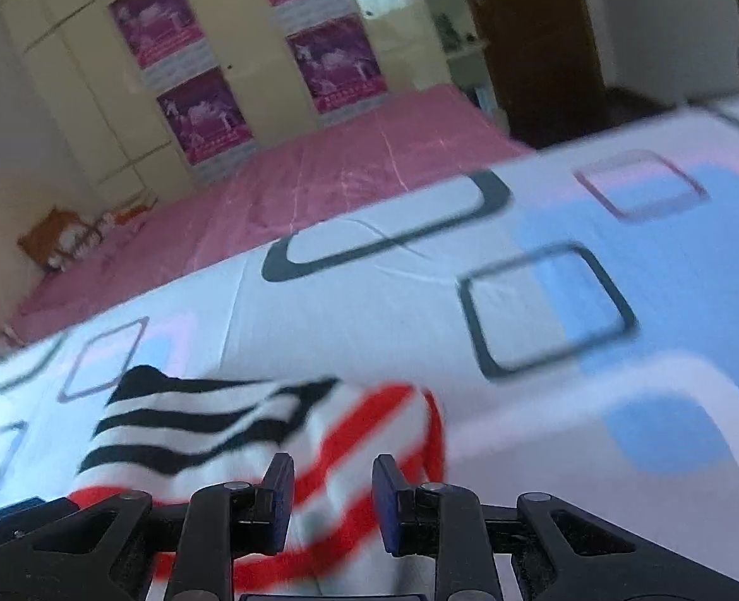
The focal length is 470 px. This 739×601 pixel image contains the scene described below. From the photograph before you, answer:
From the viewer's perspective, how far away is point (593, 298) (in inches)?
11.46

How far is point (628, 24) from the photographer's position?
221.0cm

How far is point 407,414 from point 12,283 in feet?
6.384

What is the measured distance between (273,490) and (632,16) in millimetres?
3161

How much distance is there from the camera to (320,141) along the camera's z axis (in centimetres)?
168.8

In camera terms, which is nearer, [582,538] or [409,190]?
[582,538]

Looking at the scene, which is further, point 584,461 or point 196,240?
point 196,240

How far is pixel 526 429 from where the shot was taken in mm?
234

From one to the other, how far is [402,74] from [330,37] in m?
0.415

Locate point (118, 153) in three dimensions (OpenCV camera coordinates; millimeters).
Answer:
(-1366, -856, 2267)

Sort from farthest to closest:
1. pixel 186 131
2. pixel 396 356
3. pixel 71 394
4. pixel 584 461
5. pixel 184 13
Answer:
pixel 186 131 → pixel 184 13 → pixel 71 394 → pixel 396 356 → pixel 584 461

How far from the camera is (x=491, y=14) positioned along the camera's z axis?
2456 millimetres

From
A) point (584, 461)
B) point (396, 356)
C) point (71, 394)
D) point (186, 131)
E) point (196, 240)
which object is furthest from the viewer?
point (186, 131)

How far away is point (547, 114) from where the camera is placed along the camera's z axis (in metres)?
2.630

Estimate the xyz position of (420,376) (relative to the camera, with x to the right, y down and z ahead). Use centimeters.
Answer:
(3.2, 4.7, 28.9)

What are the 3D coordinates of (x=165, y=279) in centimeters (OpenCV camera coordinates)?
(-59.3, -7.3, 129.2)

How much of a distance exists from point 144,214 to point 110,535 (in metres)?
2.349

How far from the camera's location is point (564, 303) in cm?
29.7

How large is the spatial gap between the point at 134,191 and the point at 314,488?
2.662 meters

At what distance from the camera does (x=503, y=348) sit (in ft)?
0.938

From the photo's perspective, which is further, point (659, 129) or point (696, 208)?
point (659, 129)

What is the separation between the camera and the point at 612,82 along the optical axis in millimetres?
2721

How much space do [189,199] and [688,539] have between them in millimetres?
2077
